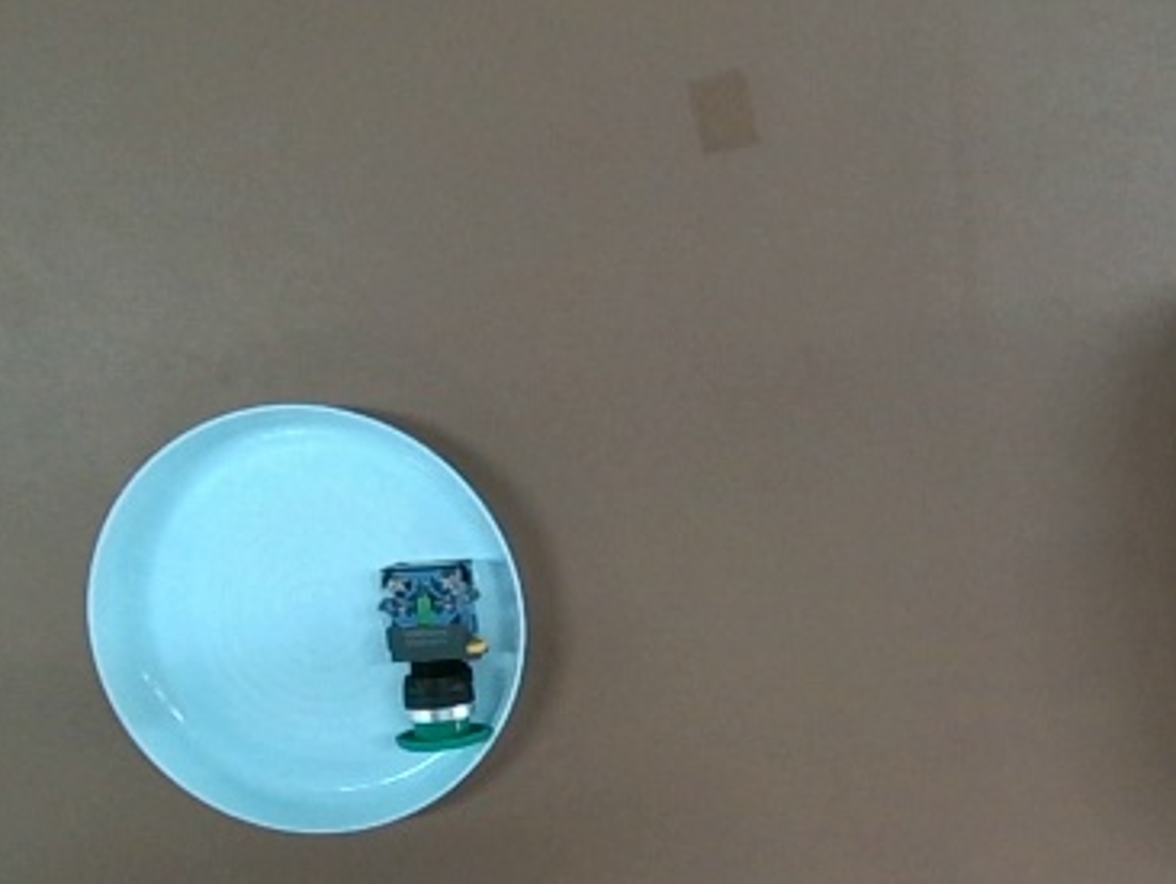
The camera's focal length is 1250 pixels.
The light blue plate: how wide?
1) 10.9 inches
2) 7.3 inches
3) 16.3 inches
2) 7.3 inches
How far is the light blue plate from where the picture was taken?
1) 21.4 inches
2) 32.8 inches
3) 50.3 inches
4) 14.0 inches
1) 21.4 inches
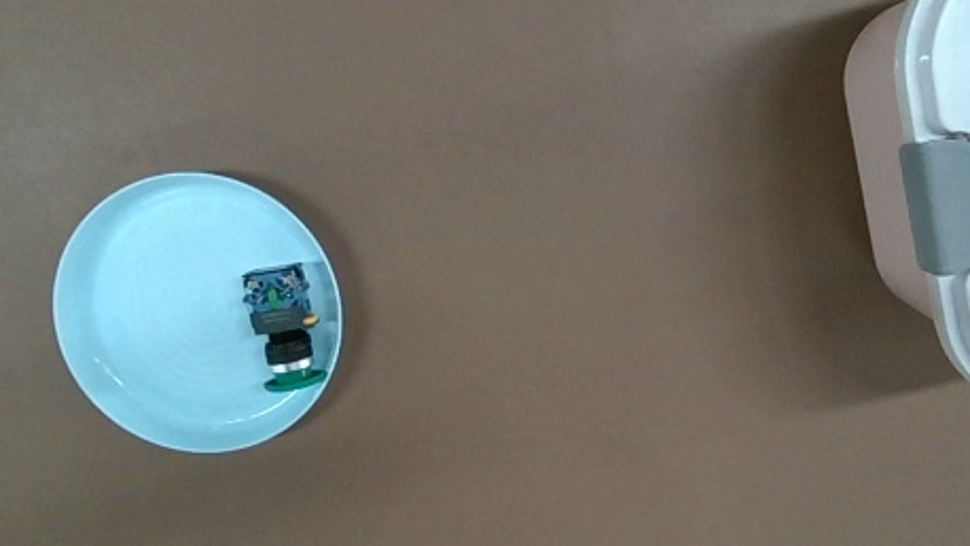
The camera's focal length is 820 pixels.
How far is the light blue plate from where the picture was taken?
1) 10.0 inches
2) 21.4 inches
2) 21.4 inches
